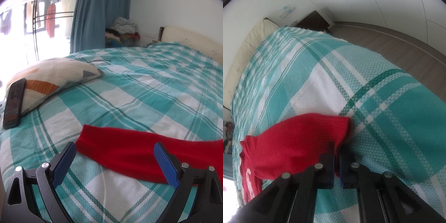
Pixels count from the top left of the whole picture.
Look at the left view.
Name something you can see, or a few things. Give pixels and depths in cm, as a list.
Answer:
- red sweater (150, 154): 16.4 cm

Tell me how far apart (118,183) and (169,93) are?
0.316 metres

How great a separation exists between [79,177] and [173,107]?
285mm

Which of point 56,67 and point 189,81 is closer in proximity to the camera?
point 56,67

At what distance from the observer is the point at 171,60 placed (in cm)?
80.1

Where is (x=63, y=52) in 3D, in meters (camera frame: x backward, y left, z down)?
(-1.669, 0.942, -1.148)

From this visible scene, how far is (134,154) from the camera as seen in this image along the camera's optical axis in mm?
169

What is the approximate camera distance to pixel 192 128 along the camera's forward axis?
0.678 ft

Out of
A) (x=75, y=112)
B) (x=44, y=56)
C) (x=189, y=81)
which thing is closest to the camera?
(x=75, y=112)

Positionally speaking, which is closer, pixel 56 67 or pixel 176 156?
pixel 176 156

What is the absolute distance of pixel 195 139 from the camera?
184 millimetres

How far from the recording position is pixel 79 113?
0.793 ft

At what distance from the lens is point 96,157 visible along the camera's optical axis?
16.4 cm

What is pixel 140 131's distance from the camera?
0.209 meters

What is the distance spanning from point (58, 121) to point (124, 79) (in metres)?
0.274

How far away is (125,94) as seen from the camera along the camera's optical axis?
0.313m

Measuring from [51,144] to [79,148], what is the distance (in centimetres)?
5.7

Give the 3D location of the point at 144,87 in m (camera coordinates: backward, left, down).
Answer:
(-0.344, -0.112, -0.082)
